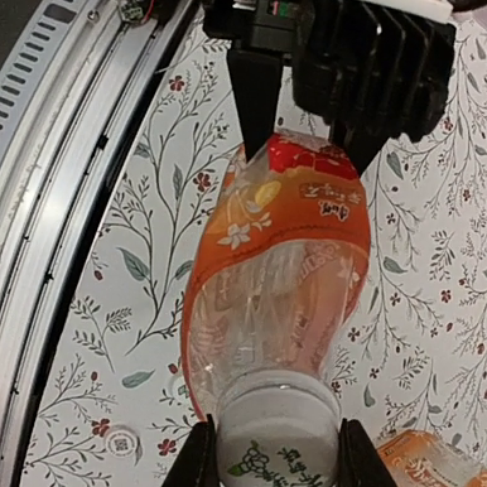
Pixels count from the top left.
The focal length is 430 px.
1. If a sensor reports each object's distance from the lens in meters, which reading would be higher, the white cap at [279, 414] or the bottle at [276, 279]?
the bottle
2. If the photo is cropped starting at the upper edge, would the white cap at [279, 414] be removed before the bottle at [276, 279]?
no
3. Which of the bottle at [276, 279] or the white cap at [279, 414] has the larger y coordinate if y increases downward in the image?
the white cap
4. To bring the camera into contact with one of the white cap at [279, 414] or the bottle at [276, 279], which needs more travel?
the bottle
